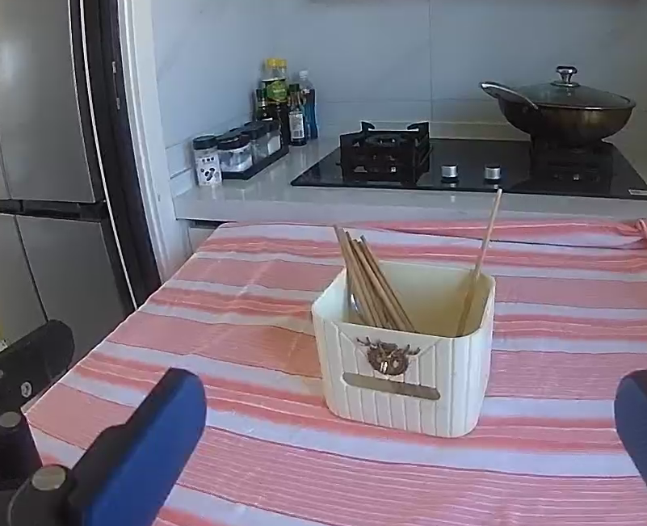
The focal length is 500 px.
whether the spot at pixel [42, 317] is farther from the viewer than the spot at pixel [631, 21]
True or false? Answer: true
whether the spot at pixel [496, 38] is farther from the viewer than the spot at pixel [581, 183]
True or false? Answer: true
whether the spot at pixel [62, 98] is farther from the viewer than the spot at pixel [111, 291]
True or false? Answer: false
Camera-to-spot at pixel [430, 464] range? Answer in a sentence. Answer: It's 43.0 centimetres away.
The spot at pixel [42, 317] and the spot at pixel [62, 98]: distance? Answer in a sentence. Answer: I'd say 74.4 centimetres.
